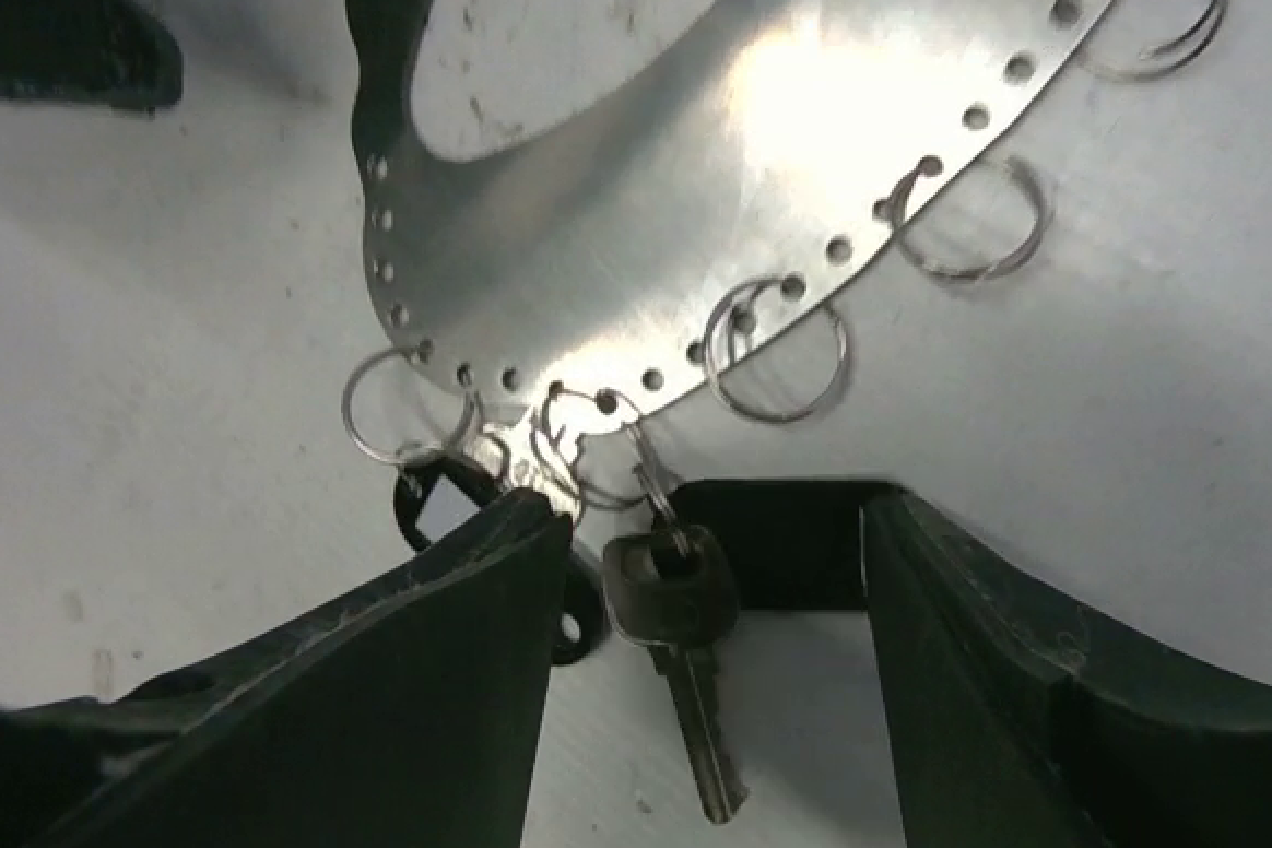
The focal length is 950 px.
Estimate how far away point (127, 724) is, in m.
0.045
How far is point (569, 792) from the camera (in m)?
0.174
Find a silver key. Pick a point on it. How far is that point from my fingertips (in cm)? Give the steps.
Where the fingertips would meet: pixel (712, 510), depth: about 14.9 cm
Silver key: pixel (672, 593), depth: about 15.6 cm
Forward = object depth - fingertip depth = 15.6 - 14.9 = 0.7 cm
Right of the fingertips: about -0.7 cm
Down from the fingertips: about 1.5 cm
Total distance = sqrt(forward^2 + right^2 + down^2) = sqrt(0.7^2 + (-0.7)^2 + 1.5^2) = 1.8 cm
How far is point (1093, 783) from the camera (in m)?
0.060
